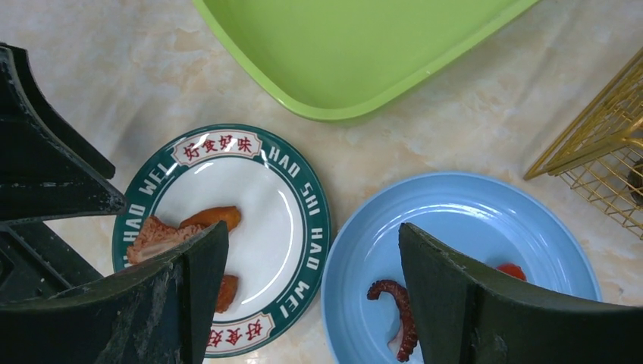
Q1. Is the blue plate at (x=476, y=212) on the gripper's right or left side?
A: left
B: right
A1. B

Q2. If I'm looking through this camera, how far away is the blue plate at (x=476, y=212)?
A: 12.8 cm
B: 27.1 cm
A2. B

